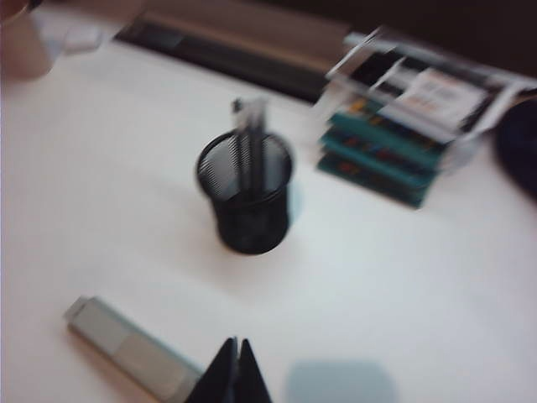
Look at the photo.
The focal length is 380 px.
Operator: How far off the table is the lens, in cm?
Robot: 37.2 cm
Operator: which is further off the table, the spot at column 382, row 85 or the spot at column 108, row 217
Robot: the spot at column 382, row 85
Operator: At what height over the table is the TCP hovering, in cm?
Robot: 27.2 cm
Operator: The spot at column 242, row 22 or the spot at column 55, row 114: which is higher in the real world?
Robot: the spot at column 242, row 22
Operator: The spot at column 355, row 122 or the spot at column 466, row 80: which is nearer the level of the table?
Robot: the spot at column 355, row 122
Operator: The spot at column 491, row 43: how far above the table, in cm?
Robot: 5.9 cm
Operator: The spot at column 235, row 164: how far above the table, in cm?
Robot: 7.5 cm
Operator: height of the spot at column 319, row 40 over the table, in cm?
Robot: 3.4 cm
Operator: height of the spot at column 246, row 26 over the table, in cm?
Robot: 2.3 cm
